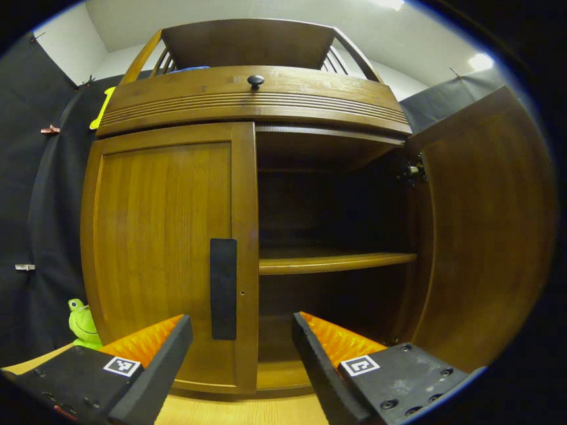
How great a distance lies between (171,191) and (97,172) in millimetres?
142

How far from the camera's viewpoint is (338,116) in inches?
12.03

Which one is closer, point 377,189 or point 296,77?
point 296,77

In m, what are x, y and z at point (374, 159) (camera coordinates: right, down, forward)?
(0.214, -0.136, 0.443)

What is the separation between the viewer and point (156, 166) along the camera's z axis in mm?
254

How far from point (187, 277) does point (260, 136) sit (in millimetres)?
269

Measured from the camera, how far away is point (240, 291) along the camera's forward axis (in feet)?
0.837

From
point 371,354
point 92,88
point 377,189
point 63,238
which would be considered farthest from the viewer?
point 92,88

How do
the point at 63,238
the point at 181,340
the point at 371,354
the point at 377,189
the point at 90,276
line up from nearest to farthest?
the point at 371,354 < the point at 181,340 < the point at 90,276 < the point at 377,189 < the point at 63,238

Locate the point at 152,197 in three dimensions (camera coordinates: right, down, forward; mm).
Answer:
(-179, -26, 250)

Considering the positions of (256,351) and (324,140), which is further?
(324,140)

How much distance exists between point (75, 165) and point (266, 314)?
1057mm

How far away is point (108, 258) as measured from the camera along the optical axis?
225 millimetres

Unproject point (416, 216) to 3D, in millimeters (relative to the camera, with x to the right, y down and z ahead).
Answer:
(228, 5, 306)

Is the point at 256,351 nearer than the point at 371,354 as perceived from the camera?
No

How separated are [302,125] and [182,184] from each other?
0.209 meters

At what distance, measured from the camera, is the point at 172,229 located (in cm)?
25.2

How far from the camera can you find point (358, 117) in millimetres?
311

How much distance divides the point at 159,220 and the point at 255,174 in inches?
5.92

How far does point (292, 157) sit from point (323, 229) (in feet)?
1.060

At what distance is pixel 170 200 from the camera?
0.255 m

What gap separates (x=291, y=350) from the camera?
1.331 feet

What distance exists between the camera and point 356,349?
0.281ft
